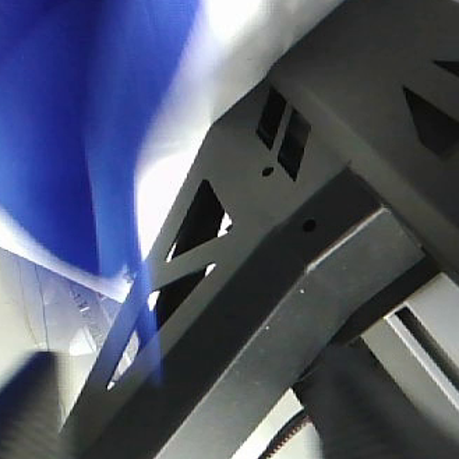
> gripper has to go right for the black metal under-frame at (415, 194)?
yes
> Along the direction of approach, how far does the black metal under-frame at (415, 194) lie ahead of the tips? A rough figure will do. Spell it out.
fourteen centimetres
